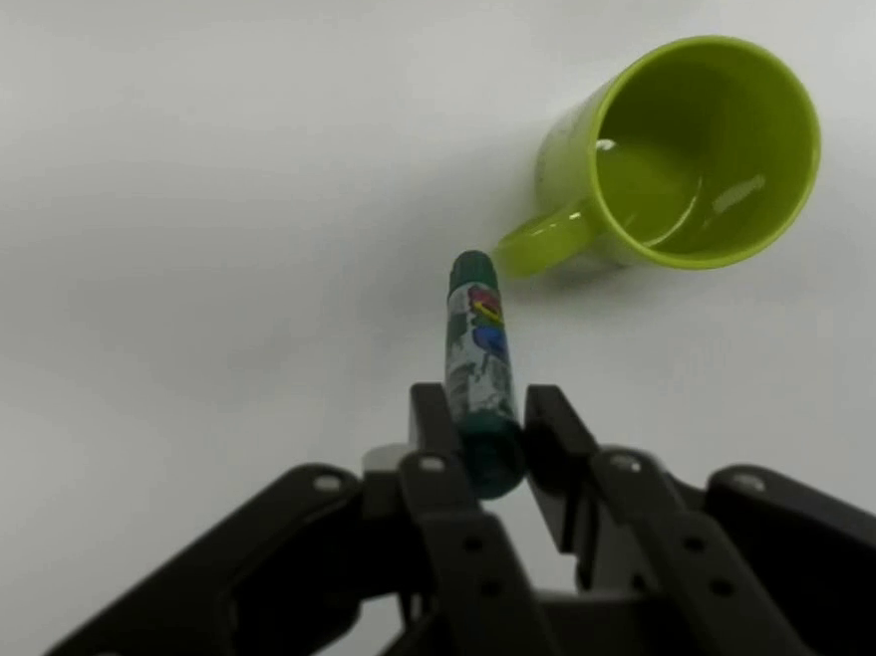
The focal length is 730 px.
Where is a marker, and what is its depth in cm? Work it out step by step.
Position in the image: (479, 349)
Edges: (444, 380), (511, 371)
Apparent size = sqrt((511 - 444)^2 + (380 - 371)^2) = 68 px
Real size: about 1.7 cm
Distance = focal length * real size / apparent size = 730 * 1.7 / 68 = 18.2 cm
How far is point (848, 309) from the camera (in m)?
0.37
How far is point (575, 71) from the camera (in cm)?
35.3
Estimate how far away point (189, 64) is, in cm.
35.6
